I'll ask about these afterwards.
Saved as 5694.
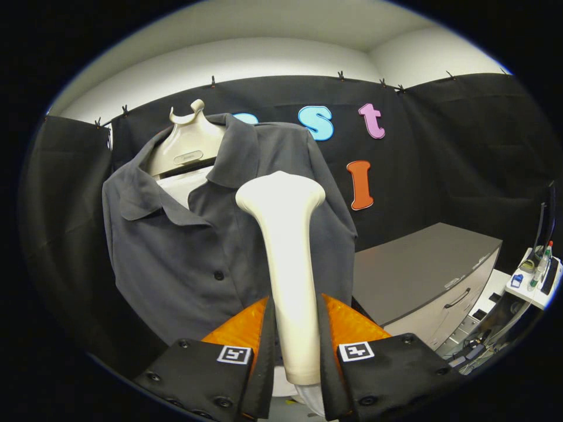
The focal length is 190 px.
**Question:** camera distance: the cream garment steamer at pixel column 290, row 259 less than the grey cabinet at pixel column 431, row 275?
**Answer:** Yes.

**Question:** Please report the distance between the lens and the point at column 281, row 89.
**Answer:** 92.8 centimetres.

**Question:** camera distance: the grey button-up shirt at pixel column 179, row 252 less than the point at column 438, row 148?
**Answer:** Yes.

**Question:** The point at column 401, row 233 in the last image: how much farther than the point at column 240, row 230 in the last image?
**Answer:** 96.6 centimetres.

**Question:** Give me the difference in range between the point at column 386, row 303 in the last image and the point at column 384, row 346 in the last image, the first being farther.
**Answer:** 24.4 centimetres.

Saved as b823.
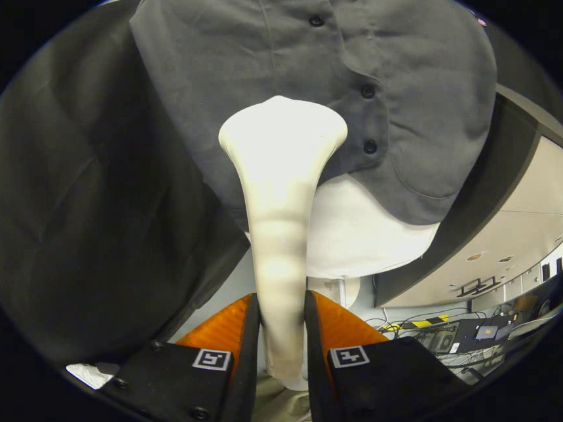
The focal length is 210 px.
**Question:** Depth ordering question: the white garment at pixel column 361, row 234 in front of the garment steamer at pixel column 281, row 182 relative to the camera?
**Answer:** No.

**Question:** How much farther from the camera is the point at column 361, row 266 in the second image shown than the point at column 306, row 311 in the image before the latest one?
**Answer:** 24.4 centimetres.

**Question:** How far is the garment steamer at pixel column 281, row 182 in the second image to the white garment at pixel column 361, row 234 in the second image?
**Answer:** 22.4 centimetres.

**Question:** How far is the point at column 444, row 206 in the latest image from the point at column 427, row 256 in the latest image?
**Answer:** 24.1 centimetres.

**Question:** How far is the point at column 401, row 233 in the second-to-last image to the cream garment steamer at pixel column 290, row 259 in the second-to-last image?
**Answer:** 143.7 centimetres.

